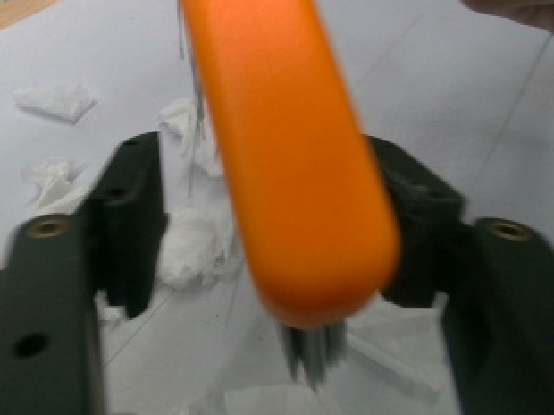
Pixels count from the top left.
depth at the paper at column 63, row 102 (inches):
10.5
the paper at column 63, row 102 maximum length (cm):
5.1
